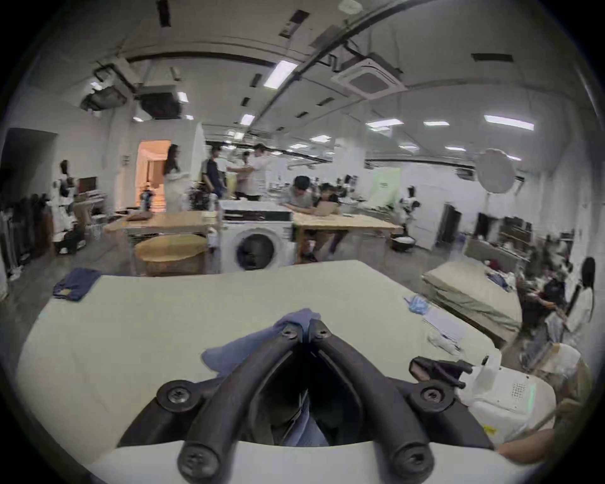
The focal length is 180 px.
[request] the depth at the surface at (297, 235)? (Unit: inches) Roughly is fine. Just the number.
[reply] 66
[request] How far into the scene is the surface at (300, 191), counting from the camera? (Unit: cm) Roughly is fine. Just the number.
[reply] 230
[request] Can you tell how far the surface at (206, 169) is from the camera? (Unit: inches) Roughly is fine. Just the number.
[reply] 108
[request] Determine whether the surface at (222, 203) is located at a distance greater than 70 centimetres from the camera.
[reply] Yes.
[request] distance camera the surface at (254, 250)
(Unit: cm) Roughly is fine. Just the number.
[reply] 147
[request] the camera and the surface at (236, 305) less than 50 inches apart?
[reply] Yes.
